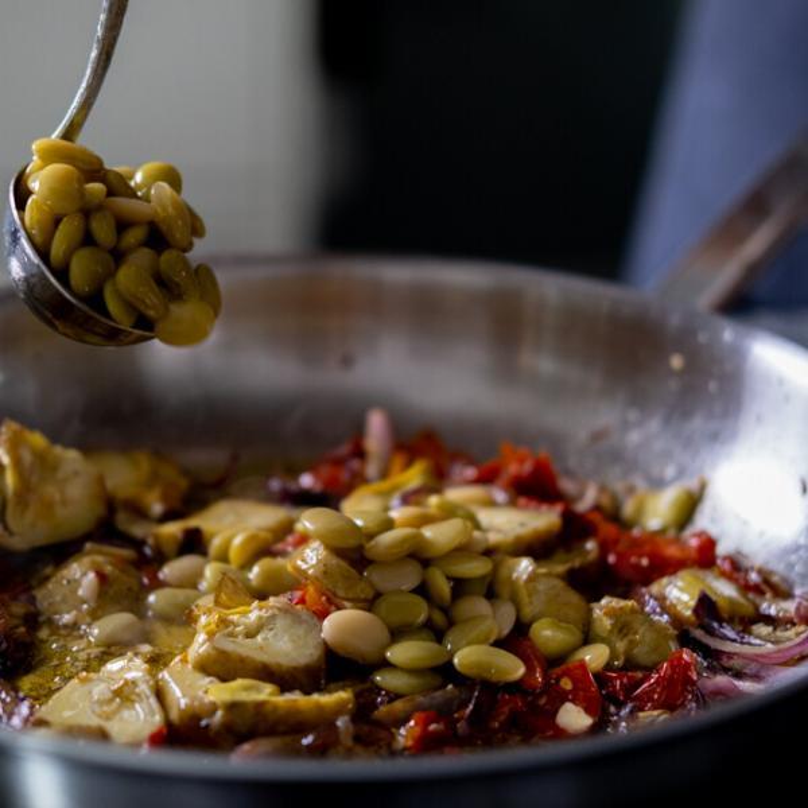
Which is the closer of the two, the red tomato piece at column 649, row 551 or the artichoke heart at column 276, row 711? The artichoke heart
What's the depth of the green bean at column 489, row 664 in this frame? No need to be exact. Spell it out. Twenty-two inches
